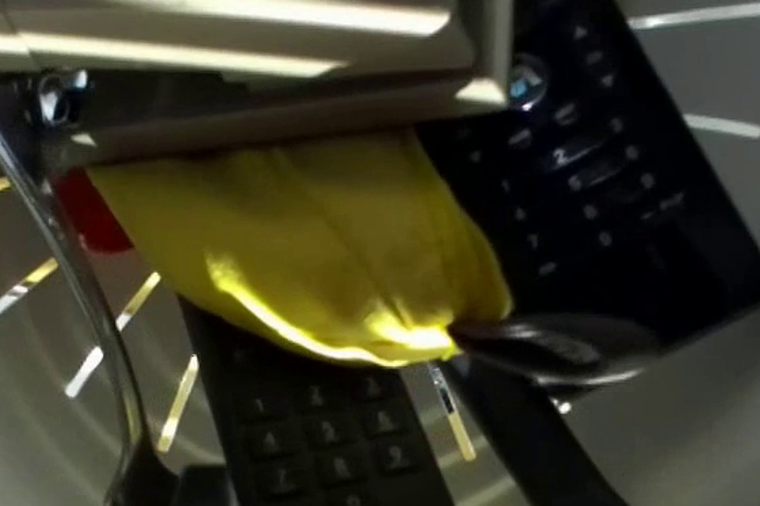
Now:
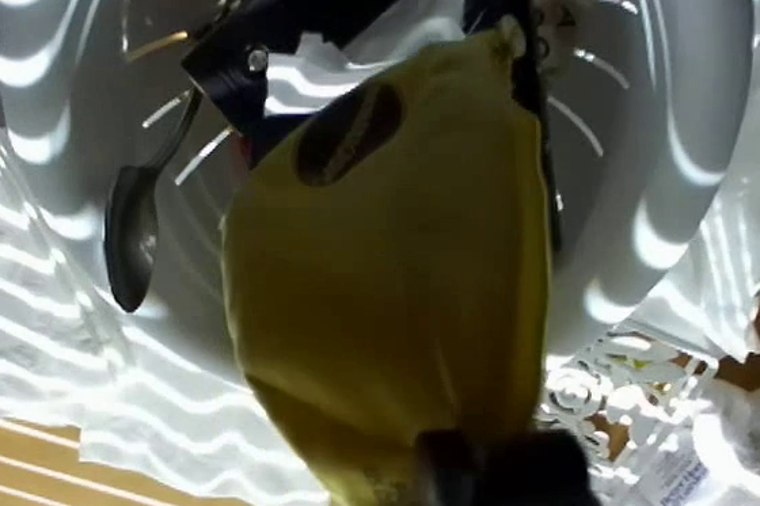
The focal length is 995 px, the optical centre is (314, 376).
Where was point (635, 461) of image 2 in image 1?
out of view
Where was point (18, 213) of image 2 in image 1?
out of view
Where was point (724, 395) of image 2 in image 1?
out of view
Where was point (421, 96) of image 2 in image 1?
moved
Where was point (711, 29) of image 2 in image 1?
out of view
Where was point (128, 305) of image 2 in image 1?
out of view
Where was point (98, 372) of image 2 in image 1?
out of view
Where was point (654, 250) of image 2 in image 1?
out of view
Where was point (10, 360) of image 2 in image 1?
out of view
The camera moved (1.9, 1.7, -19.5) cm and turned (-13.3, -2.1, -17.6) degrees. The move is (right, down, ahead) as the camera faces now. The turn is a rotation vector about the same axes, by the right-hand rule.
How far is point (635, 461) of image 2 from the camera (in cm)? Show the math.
Same point in image 1: out of view, so can't triangulate
Estimated depth: about 58.5 cm
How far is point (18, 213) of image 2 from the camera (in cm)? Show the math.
Same point in image 1: out of view, so can't triangulate
Estimated depth: about 55.0 cm
